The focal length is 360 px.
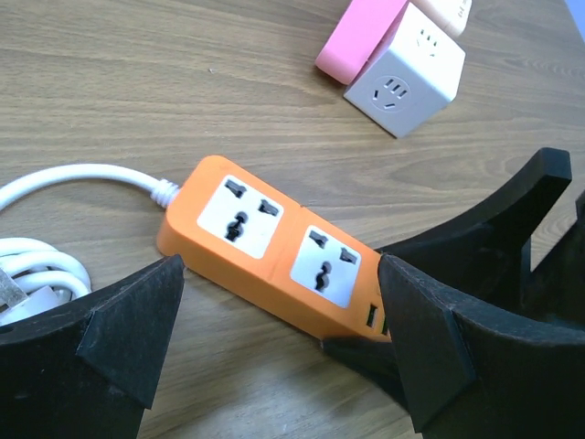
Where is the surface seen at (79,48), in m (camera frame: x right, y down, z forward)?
(-0.118, -0.096, 0.194)

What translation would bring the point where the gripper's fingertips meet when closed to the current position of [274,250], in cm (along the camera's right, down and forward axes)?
(-0.4, -0.4, 2.4)

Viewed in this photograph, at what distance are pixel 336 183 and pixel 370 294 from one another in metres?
0.09

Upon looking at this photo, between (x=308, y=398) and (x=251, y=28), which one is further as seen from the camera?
(x=251, y=28)

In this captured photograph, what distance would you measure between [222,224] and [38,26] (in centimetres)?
14.7

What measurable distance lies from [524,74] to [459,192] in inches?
9.98

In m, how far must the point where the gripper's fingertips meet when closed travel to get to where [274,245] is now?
0.03

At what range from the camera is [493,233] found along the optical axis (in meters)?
0.16

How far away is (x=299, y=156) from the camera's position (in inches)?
9.46

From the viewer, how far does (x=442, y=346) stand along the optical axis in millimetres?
90

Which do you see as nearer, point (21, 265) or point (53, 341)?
point (53, 341)

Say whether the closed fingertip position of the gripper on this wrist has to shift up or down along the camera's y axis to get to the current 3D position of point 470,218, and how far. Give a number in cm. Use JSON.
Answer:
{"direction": "up", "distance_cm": 1.9}

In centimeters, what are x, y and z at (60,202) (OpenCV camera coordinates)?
(-11.0, -1.1, 16.7)

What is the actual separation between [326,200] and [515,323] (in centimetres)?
16.8

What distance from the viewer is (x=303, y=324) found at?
0.19m

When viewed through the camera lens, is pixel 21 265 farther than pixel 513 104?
No

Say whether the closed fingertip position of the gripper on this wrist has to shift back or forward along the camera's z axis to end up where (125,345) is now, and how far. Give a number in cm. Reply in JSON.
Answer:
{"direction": "back", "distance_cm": 5.0}

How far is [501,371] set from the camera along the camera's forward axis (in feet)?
0.21

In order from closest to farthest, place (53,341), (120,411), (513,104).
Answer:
1. (53,341)
2. (120,411)
3. (513,104)

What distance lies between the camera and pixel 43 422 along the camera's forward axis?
70mm

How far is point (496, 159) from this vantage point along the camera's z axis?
0.35 m

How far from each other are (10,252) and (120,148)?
7.4 centimetres

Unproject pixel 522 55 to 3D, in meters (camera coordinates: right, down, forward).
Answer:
(0.295, -0.220, 0.459)

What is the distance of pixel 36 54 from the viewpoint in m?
0.18

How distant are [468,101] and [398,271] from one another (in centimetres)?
30.9

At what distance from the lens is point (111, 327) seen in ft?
0.30

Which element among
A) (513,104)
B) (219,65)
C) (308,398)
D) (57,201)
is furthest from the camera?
(513,104)
